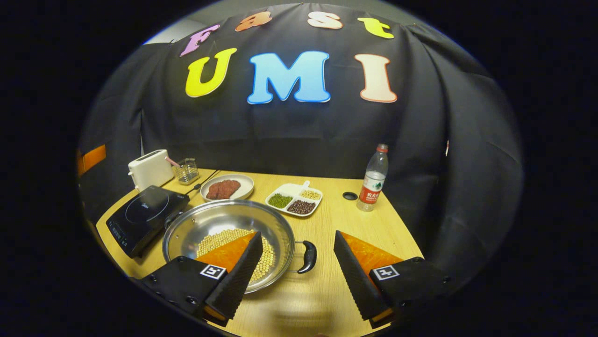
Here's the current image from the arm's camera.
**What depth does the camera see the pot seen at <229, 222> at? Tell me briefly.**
Estimated at 13.3 inches.

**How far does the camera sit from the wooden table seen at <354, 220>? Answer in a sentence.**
I'd estimate 15.4 inches.

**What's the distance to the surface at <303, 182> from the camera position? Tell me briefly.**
24.8 inches or so.

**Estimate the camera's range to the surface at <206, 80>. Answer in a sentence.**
The depth is 20.2 inches.

